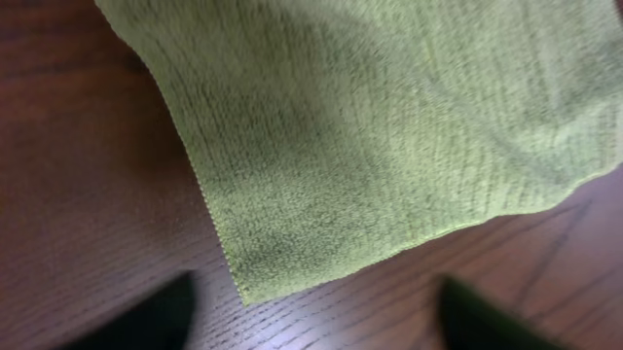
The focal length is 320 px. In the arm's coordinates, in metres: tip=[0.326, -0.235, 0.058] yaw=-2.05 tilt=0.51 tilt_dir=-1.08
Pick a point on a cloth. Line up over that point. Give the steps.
Cloth: at (390, 121)
Going straight down, the gripper lands at: (272, 238)
Error right in the picture ≈ 0.062 m
Error up in the picture ≈ 0.060 m
Picture right, in the arm's axes = (cos(yaw), sin(yaw)) = (cos(-2.05), sin(-2.05)) = (-0.461, -0.887)
Picture up, in the arm's axes = (-sin(yaw), cos(yaw)) = (0.887, -0.461)
Move = error right × picture right + error up × picture up = 0.062 × (-0.461, -0.887) + 0.060 × (0.887, -0.461) = (0.025, -0.083) m
New position = tip + move = (0.326, -0.235) + (0.025, -0.083) = (0.351, -0.318) m
Distance to move = √(0.025² + (-0.083)²) = 0.087 m
Already lined up (within 0.02 m)? 0.087 ≥ 0.02, so no
